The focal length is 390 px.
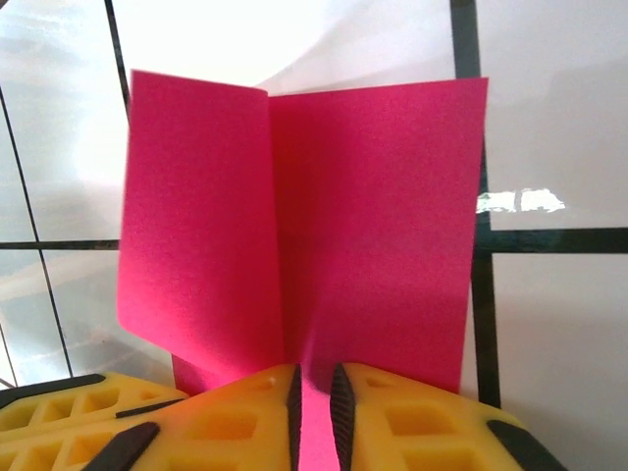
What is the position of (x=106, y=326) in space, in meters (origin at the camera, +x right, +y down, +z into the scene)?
(-0.086, 0.036, 0.160)

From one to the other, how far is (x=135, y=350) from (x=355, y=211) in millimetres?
115

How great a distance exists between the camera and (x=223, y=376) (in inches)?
3.95

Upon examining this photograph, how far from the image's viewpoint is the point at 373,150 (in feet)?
0.243

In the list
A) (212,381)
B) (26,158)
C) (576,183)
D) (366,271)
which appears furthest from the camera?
(26,158)

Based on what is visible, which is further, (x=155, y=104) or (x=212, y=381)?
(x=212, y=381)

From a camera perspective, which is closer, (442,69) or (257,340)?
(442,69)

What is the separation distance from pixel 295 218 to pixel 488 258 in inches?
1.61

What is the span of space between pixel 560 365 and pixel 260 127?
0.072 metres

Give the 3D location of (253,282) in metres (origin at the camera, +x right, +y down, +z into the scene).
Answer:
(-0.014, 0.010, 0.091)

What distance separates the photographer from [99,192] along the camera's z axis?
140 millimetres

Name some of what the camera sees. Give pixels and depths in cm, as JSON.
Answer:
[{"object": "creased paper", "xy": [372, 225], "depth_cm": 7.8}]

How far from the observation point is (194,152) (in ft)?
0.250

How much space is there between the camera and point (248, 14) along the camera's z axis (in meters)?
0.085

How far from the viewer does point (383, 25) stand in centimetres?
6.9

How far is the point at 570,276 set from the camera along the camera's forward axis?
61mm

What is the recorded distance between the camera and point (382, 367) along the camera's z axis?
0.084 m

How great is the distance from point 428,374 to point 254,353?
4.2cm
